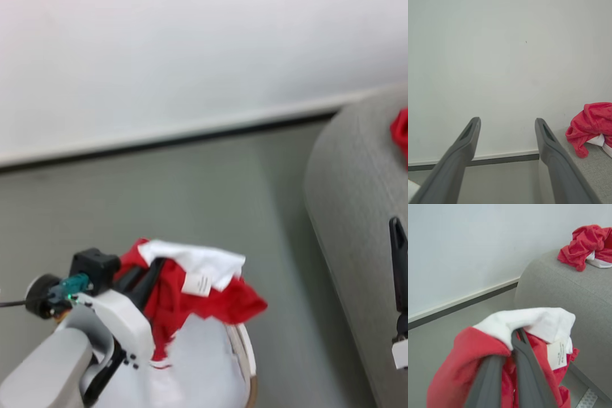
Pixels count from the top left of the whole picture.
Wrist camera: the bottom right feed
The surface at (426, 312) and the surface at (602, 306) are 632 mm apart.
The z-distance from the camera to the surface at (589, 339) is 381 mm.
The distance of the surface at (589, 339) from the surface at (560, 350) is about 317 mm.
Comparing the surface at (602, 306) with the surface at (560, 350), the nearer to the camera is the surface at (560, 350).
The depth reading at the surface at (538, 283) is 465 mm.
